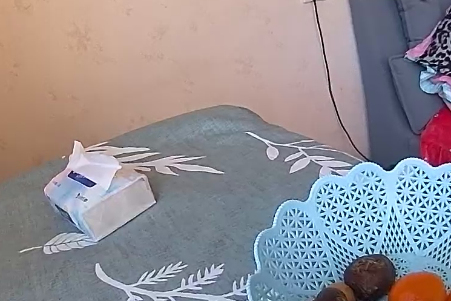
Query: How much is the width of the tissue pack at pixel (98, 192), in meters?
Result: 0.084 m
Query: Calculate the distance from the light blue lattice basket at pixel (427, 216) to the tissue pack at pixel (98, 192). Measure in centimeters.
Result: 33.0 cm
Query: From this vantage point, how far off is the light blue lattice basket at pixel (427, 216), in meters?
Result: 0.261 m
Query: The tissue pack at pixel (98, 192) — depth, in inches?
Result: 16.0 in
